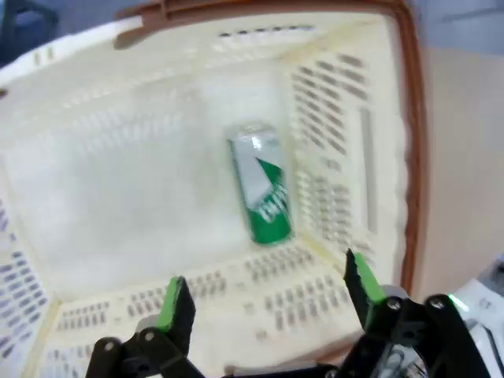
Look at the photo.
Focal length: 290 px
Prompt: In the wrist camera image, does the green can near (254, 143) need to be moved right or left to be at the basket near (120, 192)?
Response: Left.

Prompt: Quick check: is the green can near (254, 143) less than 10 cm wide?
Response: Yes.

